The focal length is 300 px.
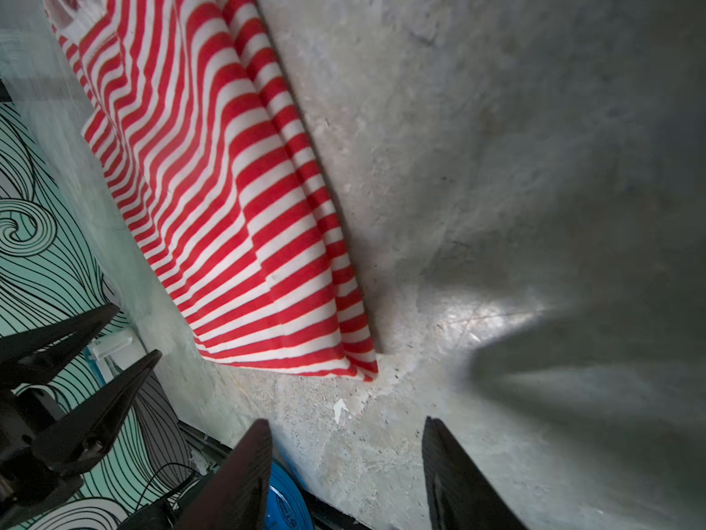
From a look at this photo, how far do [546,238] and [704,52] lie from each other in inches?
1.41

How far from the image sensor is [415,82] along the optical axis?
0.078 m

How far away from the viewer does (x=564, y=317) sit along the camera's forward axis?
0.248 ft

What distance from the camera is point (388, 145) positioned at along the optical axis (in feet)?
0.292

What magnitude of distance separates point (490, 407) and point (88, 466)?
26.7cm

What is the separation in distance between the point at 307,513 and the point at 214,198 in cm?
23.6

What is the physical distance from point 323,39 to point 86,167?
422 millimetres

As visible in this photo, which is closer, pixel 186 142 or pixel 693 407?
pixel 693 407

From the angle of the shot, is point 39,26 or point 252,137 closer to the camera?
point 252,137

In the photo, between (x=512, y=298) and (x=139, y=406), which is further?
(x=139, y=406)

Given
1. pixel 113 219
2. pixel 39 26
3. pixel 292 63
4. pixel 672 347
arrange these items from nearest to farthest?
pixel 672 347 → pixel 292 63 → pixel 39 26 → pixel 113 219

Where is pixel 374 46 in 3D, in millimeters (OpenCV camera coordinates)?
(6, -55, 81)

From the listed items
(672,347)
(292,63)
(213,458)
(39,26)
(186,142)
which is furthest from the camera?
(213,458)

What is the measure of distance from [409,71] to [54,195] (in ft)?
2.765

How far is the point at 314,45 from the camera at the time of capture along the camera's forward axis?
9.2 centimetres

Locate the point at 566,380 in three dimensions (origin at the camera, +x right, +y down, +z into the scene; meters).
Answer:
(0.055, 0.028, 0.081)

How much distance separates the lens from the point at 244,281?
0.477 ft

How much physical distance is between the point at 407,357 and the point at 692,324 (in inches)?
2.95

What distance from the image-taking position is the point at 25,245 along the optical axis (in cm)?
57.6

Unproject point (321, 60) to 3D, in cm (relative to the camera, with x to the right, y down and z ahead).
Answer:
(-1.0, -5.9, 9.2)

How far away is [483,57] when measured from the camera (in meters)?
0.067

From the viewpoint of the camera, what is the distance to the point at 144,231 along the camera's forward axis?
0.213m

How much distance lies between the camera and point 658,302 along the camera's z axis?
0.063 meters
